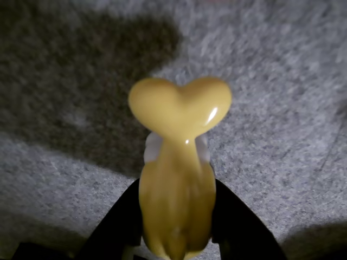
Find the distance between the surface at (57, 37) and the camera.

8.6 cm

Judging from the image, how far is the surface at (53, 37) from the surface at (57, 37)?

0.3 cm

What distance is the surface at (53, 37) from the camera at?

8.6 cm

